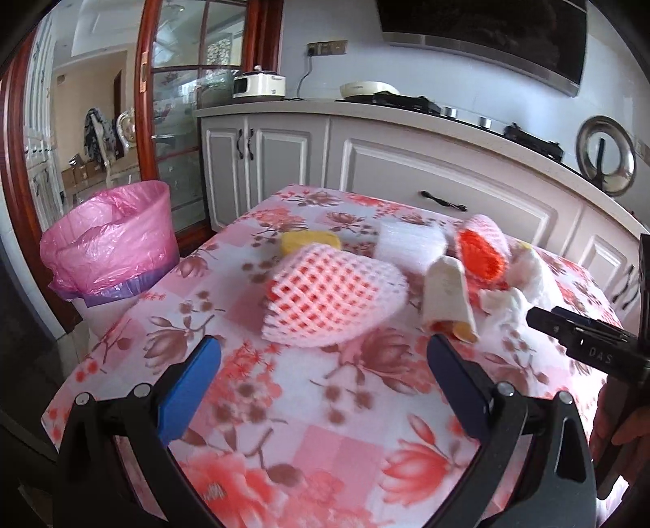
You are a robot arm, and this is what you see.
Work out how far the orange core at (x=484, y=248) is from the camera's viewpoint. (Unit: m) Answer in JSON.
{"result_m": 0.267}
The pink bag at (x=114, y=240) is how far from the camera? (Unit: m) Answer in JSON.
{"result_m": 0.202}
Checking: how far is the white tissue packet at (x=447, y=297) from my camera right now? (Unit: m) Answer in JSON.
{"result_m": 0.213}
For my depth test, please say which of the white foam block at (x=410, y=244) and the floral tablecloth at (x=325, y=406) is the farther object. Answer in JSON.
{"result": "white foam block"}
